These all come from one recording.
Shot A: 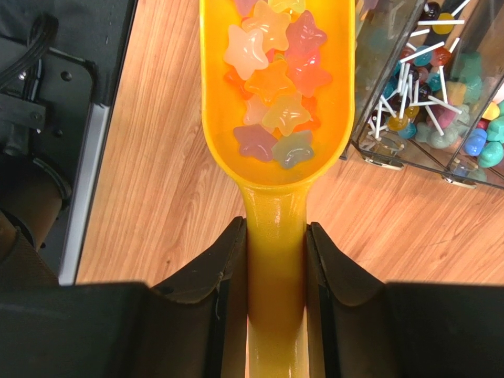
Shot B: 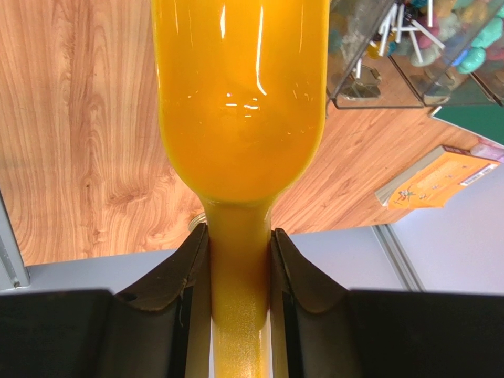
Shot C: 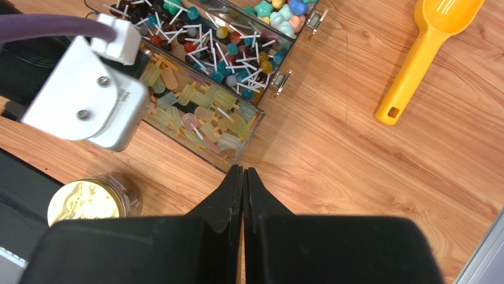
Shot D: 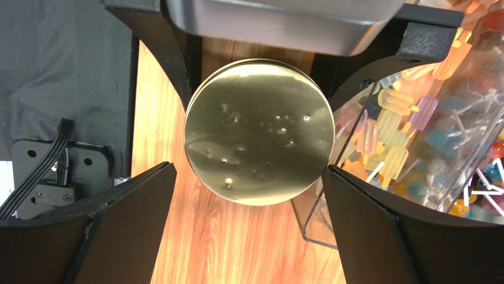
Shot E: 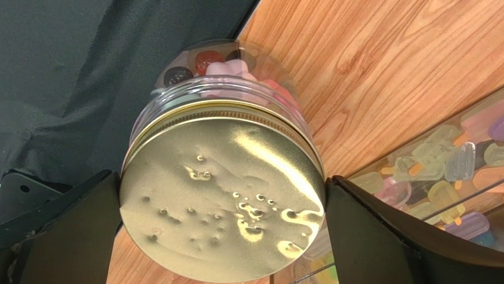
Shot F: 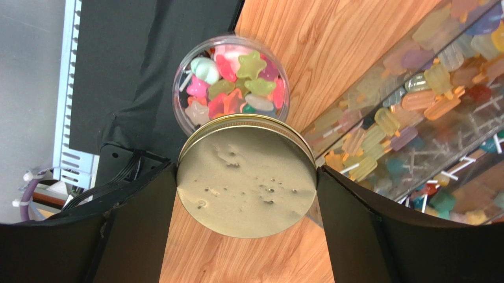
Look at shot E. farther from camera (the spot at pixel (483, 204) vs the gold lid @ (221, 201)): The spot at pixel (483, 204)
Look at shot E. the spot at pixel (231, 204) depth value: 14.3 centimetres
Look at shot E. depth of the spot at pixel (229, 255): 15.2 centimetres
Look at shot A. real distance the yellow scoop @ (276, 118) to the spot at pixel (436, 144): 21.2 centimetres
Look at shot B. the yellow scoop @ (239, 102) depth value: 10.1 centimetres
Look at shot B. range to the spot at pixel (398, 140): 44.2 centimetres
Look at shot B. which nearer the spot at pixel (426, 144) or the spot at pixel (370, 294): The spot at pixel (370, 294)
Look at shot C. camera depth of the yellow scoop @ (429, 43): 29.7 centimetres
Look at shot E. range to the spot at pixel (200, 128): 13.0 centimetres
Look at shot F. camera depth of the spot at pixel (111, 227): 7.6 centimetres
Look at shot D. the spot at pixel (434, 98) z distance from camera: 20.6 centimetres
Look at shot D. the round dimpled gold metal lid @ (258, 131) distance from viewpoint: 13.4 centimetres
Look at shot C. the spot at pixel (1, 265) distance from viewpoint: 35.9 centimetres
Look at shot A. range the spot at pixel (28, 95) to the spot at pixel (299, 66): 20.1 centimetres
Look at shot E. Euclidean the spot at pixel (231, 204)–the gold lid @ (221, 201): 0.4 centimetres
